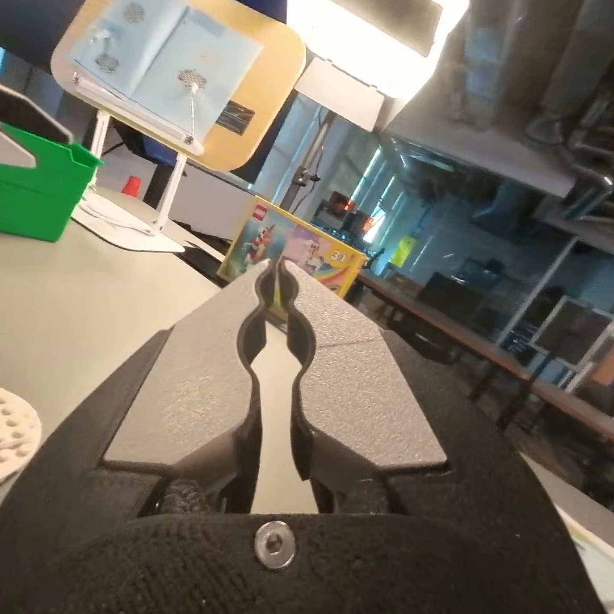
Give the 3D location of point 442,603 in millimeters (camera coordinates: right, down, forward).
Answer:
(16, 36, 48)

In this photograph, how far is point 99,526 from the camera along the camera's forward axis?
5.4 cm

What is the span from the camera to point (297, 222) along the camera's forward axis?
20.76 inches

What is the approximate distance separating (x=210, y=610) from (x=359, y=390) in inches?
1.84

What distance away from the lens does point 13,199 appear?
1.030 feet

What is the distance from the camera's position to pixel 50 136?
0.557 ft

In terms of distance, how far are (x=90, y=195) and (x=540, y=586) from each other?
695mm

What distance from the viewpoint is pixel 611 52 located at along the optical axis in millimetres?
2638

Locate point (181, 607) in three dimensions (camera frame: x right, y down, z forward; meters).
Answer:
(-0.016, 0.037, 0.045)

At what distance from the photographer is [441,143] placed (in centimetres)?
480.6

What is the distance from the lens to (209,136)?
0.494 m

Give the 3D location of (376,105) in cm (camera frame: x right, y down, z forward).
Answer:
(13.1, -40.5, 71.8)

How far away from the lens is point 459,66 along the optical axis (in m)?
3.869

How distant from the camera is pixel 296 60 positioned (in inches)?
19.88

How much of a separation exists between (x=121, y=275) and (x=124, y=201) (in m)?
0.412
